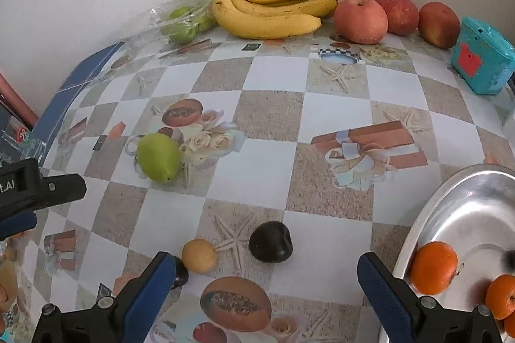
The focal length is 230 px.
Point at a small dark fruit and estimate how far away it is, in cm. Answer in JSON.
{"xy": [270, 244], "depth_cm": 14.2}
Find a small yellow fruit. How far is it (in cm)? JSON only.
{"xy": [198, 256], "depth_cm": 14.7}
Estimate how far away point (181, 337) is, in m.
0.140
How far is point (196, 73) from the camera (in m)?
0.258
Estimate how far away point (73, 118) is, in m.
0.295
